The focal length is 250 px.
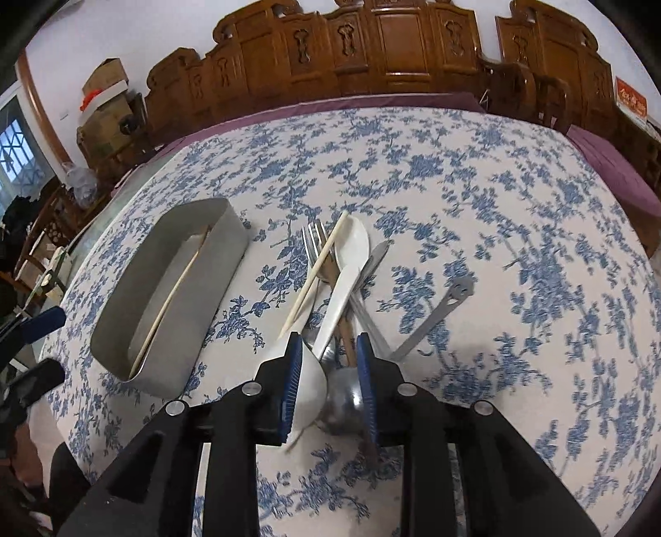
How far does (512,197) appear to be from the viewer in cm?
23.4

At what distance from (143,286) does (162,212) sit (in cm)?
20.2

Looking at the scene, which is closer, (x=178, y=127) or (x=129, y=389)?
(x=129, y=389)

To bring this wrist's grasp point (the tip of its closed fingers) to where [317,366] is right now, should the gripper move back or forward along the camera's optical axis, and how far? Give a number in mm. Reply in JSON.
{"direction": "forward", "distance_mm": 28}

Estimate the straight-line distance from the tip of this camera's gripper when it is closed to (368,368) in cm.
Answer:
3.9

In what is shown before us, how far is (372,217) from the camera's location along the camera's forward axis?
0.254 metres

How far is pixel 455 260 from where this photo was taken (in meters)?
0.204

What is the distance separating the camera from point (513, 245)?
0.198 metres

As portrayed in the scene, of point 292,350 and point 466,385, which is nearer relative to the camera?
point 292,350

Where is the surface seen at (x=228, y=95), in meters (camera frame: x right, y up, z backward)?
(-0.562, 1.027, -1.071)

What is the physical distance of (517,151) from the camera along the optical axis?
0.953 feet

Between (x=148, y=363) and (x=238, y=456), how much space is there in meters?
0.151

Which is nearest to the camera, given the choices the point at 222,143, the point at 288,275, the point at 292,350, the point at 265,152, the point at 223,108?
the point at 292,350

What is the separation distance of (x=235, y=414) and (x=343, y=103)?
110.8 cm

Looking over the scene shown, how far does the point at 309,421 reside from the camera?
0.150 metres

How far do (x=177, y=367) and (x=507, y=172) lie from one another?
1.436ft

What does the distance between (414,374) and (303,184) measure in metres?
0.268

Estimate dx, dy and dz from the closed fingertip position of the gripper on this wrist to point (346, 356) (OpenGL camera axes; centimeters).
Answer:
(1.1, -1.9, -4.7)

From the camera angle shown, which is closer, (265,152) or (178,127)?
(265,152)

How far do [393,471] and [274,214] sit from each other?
0.283 meters

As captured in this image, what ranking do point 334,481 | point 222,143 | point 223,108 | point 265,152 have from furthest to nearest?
point 223,108 → point 222,143 → point 265,152 → point 334,481

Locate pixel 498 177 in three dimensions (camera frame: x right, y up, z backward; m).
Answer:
(0.222, 0.133, -0.259)

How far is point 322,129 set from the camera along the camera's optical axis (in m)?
0.437

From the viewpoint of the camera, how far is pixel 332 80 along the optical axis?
0.911 meters

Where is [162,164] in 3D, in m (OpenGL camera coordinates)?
(-0.535, 0.368, -0.627)

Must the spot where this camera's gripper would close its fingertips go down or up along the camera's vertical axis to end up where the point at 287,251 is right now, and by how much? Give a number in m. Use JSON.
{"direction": "up", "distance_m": 0.064}

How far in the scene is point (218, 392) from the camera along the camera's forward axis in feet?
0.583
